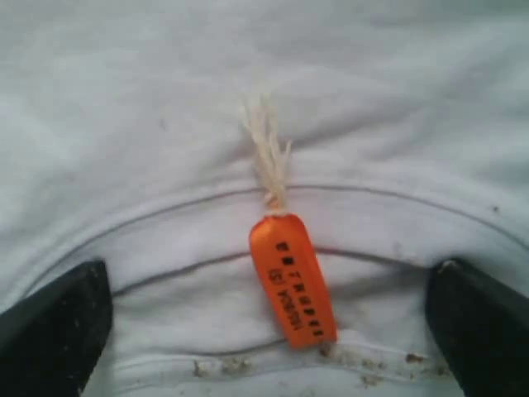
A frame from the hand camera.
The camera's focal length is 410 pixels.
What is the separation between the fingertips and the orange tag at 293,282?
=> The gap is 0.019 m.
